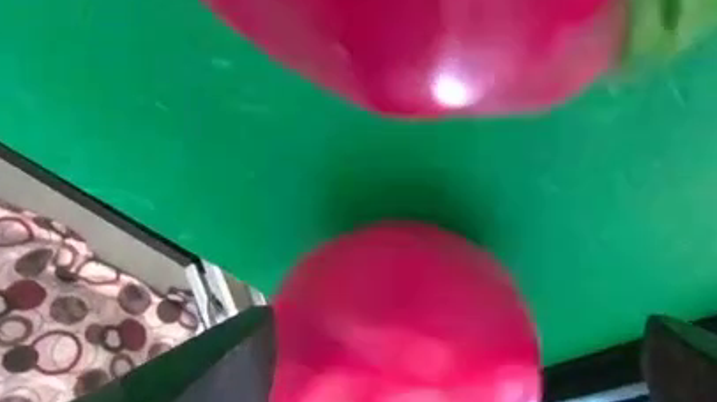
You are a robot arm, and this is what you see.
[request] Which has the larger distance to the camera, point 585,353 or point 442,392?
[reply] Point 585,353 is the more distant one.
[request] How far away does point 373,129 sit from the point where this was shot?
[reply] Its depth is about 5.1 inches.
[request] Depth ordering question: point 472,302 in front of point 604,254 relative to the camera?
[reply] Yes.
[request] Can you tell how far point 516,337 is from the camera?
[reply] About 4.8 inches.
[request] Can you tell how far point 332,194 is from the camera?
[reply] Around 5.9 inches.
[request] If I drew a straight line from point 604,254 to point 373,129, how long would it be?
[reply] Around 2.7 inches, point to point.
